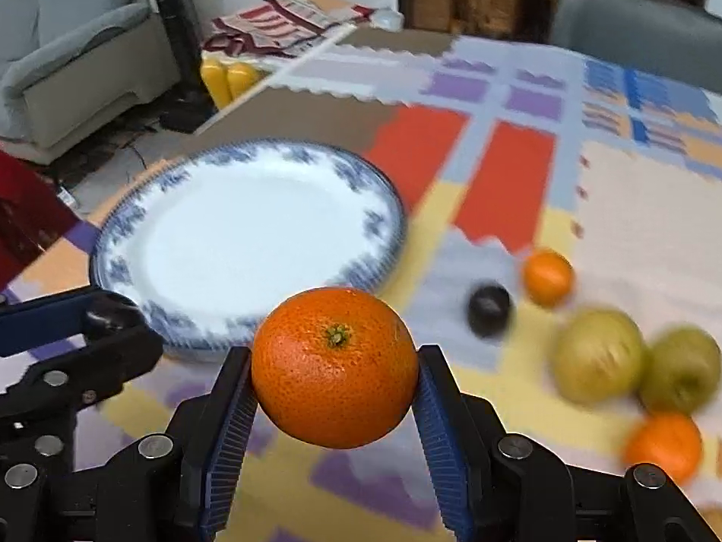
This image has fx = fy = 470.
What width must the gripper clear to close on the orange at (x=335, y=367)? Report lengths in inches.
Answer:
Something like 1.5 in.
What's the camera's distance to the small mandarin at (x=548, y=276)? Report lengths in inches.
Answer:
Roughly 9.6 in from the viewpoint.
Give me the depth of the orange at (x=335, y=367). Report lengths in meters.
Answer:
Close to 0.098 m.
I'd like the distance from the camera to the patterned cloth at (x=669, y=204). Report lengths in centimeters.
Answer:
Roughly 31.8 cm.
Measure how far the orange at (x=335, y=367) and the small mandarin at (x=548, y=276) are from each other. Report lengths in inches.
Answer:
I get 7.5 in.
